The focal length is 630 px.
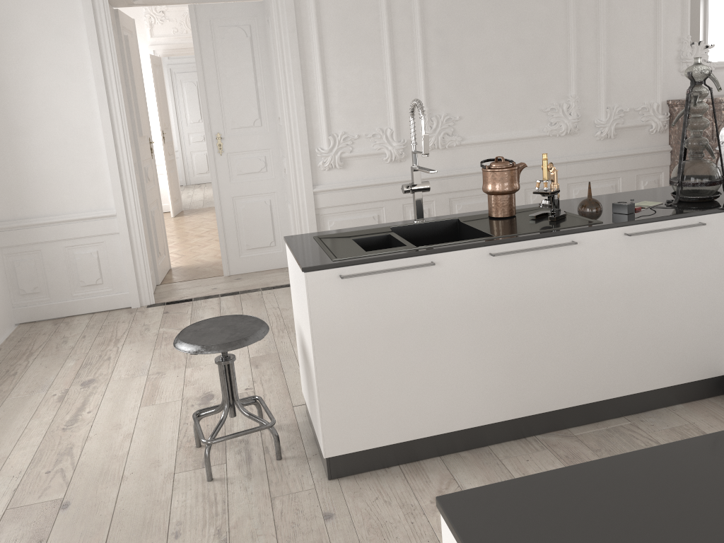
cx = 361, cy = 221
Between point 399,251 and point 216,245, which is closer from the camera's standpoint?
point 399,251

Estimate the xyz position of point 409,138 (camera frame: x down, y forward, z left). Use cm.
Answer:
(-71, 538, -40)

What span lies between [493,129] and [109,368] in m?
3.64

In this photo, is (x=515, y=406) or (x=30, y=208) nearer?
(x=515, y=406)

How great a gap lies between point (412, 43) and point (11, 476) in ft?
13.5

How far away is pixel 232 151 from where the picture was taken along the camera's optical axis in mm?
5610

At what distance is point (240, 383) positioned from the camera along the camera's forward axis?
3468 mm

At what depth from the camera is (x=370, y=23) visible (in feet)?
16.9

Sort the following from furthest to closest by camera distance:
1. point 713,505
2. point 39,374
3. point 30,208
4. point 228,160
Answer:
point 228,160 → point 30,208 → point 39,374 → point 713,505

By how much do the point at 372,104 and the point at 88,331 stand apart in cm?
284

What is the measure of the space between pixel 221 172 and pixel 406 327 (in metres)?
3.57

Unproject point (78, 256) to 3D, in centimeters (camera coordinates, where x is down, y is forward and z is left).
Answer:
(27, 491, 223)

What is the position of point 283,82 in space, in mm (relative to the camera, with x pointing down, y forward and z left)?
(-1126, 5060, 638)

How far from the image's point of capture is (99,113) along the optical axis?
15.7 ft

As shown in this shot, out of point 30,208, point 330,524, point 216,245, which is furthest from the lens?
point 216,245

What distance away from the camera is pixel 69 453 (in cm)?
288

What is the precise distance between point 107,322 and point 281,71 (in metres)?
2.37

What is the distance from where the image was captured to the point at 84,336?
4479 millimetres

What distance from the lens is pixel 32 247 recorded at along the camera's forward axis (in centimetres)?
483

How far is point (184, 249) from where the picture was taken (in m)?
7.09

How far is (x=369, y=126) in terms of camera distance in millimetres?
5287

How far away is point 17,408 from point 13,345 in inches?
46.5

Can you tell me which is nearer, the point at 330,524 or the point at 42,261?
the point at 330,524
